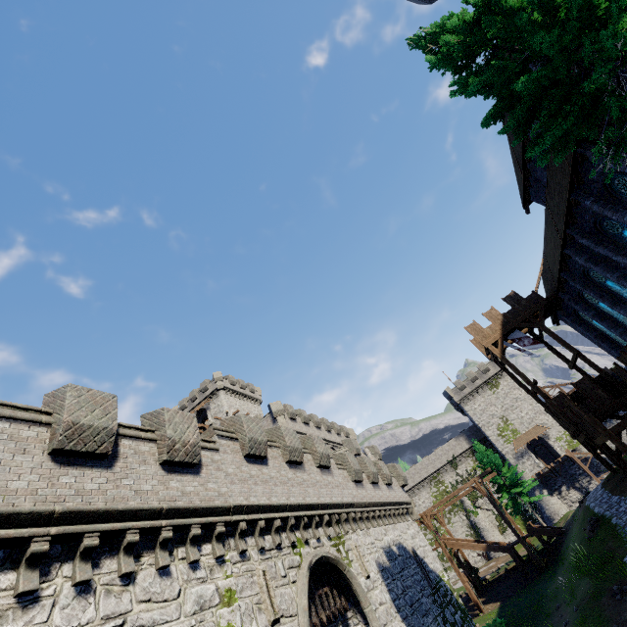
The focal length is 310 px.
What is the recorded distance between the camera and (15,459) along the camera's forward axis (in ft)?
22.5

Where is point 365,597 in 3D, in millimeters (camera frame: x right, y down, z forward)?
(2296, 12425, 13734)

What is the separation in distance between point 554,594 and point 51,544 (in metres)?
25.7

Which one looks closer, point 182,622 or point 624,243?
point 182,622

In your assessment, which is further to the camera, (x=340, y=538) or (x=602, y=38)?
(x=340, y=538)

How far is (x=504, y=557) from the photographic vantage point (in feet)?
142

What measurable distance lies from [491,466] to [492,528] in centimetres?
2078

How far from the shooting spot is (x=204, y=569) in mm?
9094

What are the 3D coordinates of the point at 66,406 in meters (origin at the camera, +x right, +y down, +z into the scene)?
(-6.32, 2.36, 8.01)

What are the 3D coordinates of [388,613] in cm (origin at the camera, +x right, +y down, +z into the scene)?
(349, 1399, 1460)

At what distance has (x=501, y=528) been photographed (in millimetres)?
48062

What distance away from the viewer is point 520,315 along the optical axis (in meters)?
25.8

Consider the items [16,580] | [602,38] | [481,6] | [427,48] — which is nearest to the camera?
[16,580]

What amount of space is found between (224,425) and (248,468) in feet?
7.75

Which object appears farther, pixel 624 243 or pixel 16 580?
pixel 624 243

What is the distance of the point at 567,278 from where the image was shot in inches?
878

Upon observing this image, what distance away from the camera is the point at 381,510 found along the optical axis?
69.3 feet

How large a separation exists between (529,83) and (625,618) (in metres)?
17.9

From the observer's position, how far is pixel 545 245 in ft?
82.1

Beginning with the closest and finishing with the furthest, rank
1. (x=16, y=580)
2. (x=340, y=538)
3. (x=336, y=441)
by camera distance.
(x=16, y=580) → (x=340, y=538) → (x=336, y=441)

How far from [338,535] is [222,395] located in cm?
3792

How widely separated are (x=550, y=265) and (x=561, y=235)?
6166 mm

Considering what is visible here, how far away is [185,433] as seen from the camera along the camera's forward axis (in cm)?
1063
